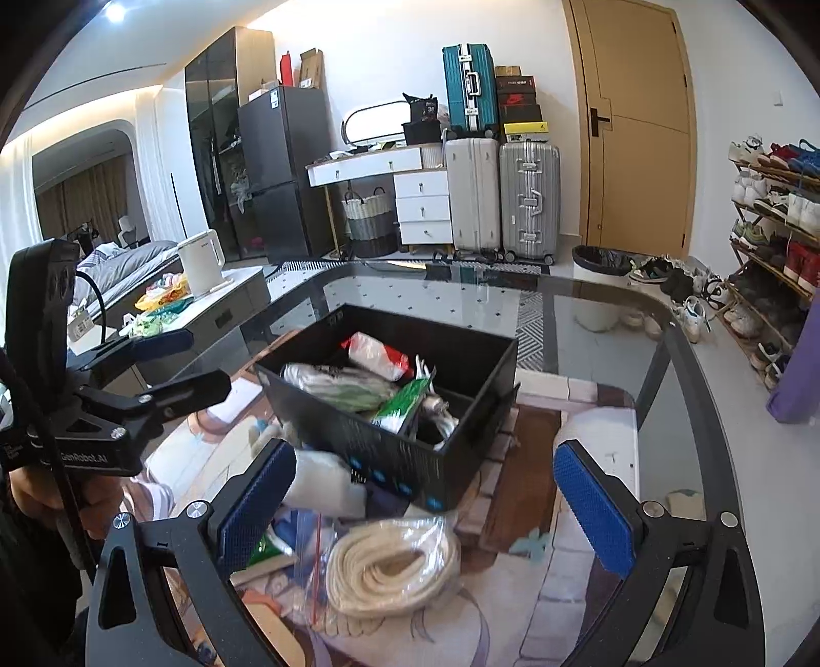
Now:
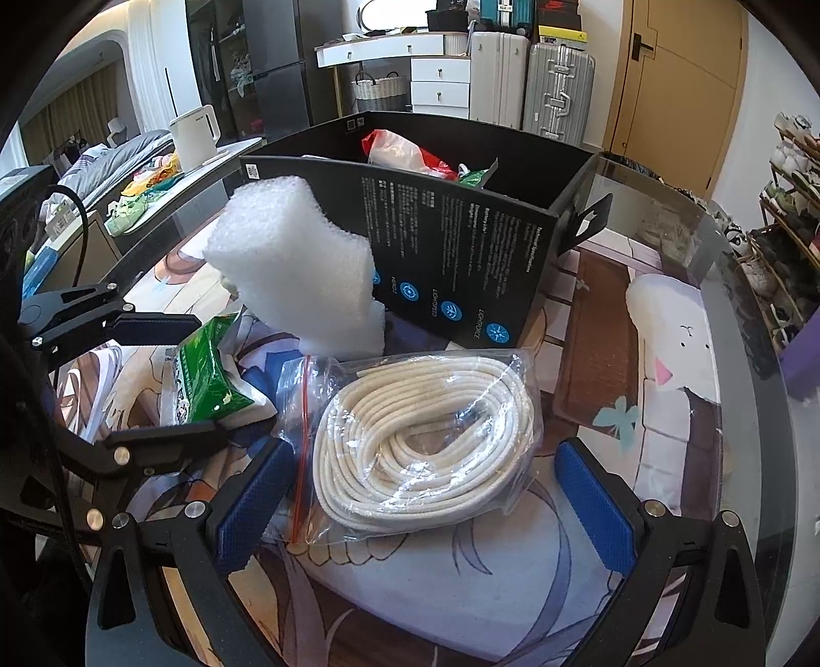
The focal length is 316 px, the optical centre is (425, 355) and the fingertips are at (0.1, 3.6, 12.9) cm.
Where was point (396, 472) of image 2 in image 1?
[373, 585]
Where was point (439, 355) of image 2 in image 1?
[398, 519]
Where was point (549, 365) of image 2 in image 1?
[480, 513]
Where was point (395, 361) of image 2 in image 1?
[371, 524]
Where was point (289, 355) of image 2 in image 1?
[307, 511]
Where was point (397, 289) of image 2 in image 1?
[372, 473]
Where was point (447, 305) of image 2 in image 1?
[402, 485]
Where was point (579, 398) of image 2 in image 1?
[500, 534]
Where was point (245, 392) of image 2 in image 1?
[276, 543]
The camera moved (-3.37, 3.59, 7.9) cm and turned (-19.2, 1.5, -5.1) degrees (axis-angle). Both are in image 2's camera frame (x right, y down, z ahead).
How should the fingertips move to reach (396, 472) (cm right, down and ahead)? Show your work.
Same point in image 1: (373, 585)
Lens distortion: too large to triangulate
Depth ≈ 9.5 cm
Right of the camera ≈ -0.9 cm
Down from the camera ≈ 3.7 cm
Offset = (right, down, depth) − fingertips = (-0.9, 3.7, 9.5) − (0.1, 3.6, 12.9) = (-1.0, 0.1, -3.4) cm
Would the fingertips close on that exact spot? maybe
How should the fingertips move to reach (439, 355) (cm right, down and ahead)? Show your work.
Same point in image 1: (398, 519)
Lens distortion: too large to triangulate
Depth ≈ 11.6 cm
Right of the camera = (x − centre x) × depth ÷ focal length = (439 − 425) × 11.6 ÷ 316 = 0.5 cm
Down from the camera = (y − centre y) × depth ÷ focal length = (355 − 355) × 11.6 ÷ 316 = 0.0 cm
Offset = (right, down, depth) − fingertips = (0.5, 0.0, 11.6) − (0.1, 3.6, 12.9) = (0.4, -3.6, -1.3) cm
Would the fingertips close on that exact spot? no
